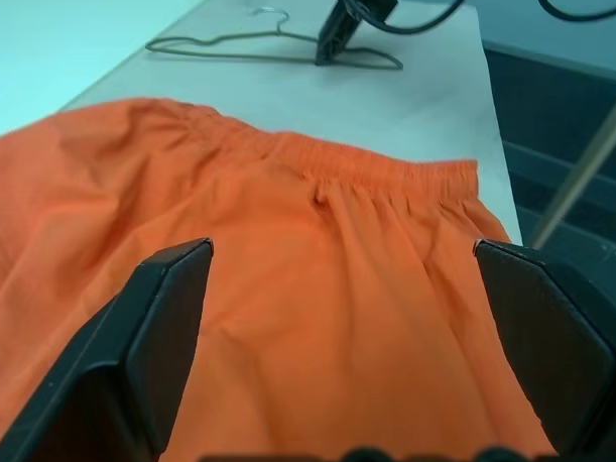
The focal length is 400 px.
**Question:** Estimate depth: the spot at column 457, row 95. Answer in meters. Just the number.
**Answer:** 0.406

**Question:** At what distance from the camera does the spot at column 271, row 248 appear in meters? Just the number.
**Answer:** 0.223

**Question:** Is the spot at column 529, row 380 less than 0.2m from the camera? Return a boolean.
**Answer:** True

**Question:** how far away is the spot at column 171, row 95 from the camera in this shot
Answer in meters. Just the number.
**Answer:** 0.375

